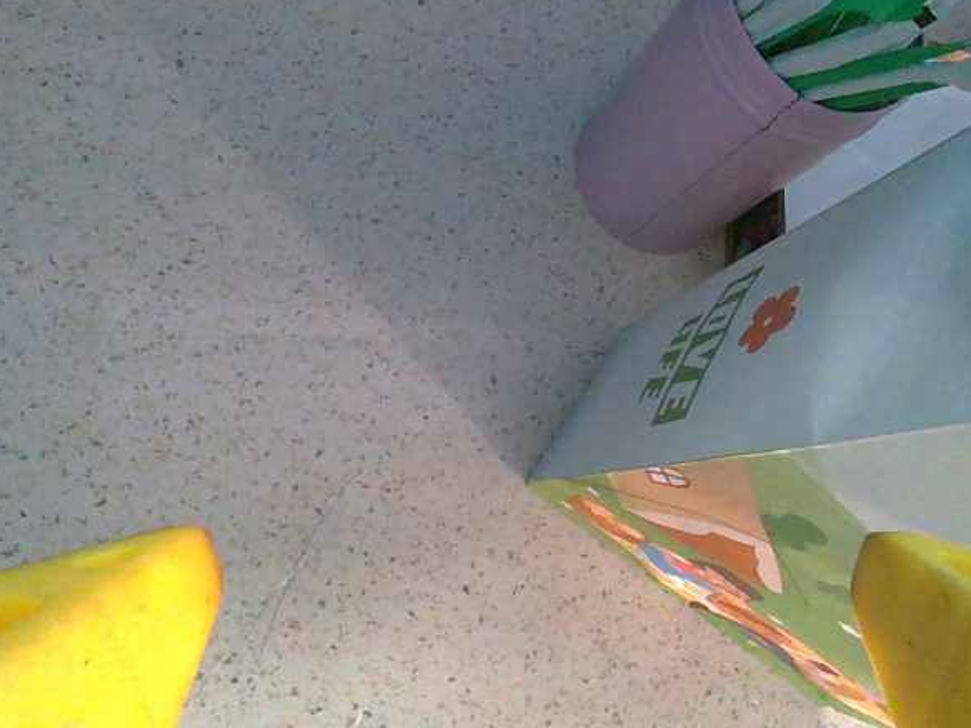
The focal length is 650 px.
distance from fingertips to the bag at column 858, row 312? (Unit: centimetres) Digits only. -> 11.1
